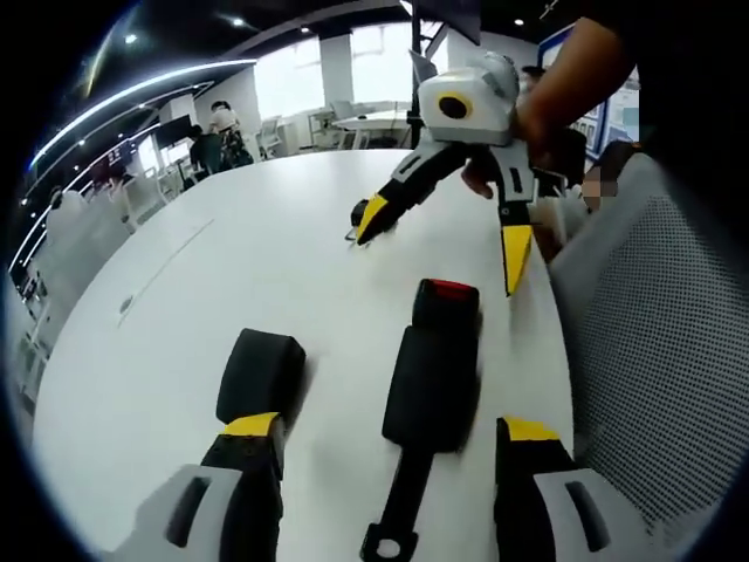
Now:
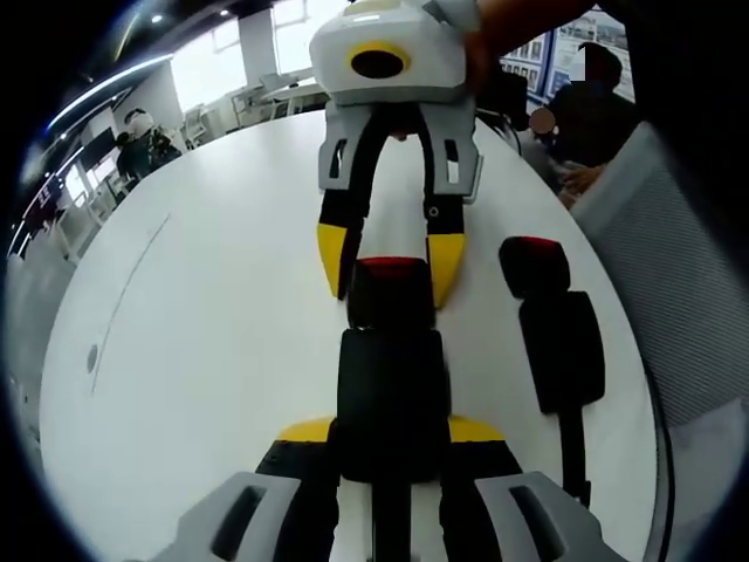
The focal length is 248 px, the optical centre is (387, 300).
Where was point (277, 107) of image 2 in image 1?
[346, 135]
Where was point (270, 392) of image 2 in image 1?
[221, 349]
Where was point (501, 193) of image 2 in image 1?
[470, 241]
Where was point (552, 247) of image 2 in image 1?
[464, 289]
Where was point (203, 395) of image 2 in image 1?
[187, 341]
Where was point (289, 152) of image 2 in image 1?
[317, 187]
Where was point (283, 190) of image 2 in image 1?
[295, 219]
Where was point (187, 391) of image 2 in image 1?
[180, 337]
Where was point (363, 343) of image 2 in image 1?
moved
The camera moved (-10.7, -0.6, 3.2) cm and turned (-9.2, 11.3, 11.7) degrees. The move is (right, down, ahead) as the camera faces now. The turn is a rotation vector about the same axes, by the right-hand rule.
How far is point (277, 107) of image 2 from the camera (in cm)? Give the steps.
Match in image 1: (346, 135)
Lens distortion: too large to triangulate
Depth: about 165.4 cm
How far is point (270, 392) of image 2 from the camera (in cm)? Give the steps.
Match in image 1: (221, 349)
Lens distortion: too large to triangulate
Depth: about 13.2 cm
